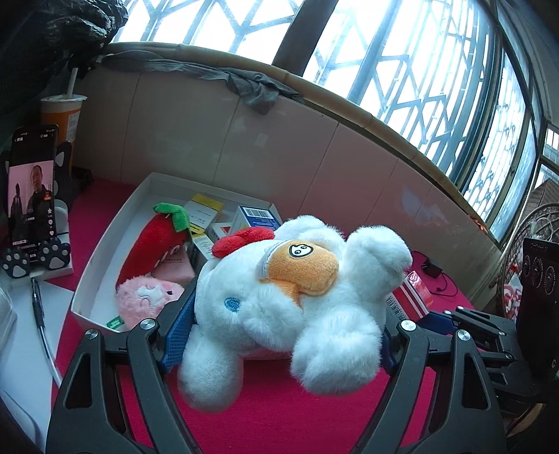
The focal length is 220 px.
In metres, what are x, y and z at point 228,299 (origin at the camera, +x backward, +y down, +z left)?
(-0.078, 0.027, 0.019)

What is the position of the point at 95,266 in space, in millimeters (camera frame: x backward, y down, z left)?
(-160, 39, 186)

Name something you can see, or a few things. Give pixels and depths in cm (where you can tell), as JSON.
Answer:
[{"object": "orange cup", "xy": [63, 115]}, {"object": "pink plush", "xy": [147, 304], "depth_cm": 15.0}, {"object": "white tray", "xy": [105, 244], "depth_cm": 18.6}, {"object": "white plush toy", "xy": [297, 300], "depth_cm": 6.8}, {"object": "pen", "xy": [38, 311]}, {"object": "stand", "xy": [63, 255]}]

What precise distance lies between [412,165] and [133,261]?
0.691 metres

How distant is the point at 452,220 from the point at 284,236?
2.970 ft

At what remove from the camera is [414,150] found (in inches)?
19.49

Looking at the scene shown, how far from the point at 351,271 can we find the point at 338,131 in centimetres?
40.1

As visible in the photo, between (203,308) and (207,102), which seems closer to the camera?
(203,308)

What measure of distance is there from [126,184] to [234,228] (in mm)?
267

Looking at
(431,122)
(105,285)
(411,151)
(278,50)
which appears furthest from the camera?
(431,122)

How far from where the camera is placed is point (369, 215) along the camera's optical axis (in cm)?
53.4

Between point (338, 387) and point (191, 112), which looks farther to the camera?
point (191, 112)

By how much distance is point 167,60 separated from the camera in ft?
0.830

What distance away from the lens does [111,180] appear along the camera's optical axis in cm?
33.5

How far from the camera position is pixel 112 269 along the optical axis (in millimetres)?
198

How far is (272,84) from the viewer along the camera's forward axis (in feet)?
1.062

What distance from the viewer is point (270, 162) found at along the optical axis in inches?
15.89

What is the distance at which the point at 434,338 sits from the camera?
0.063 m
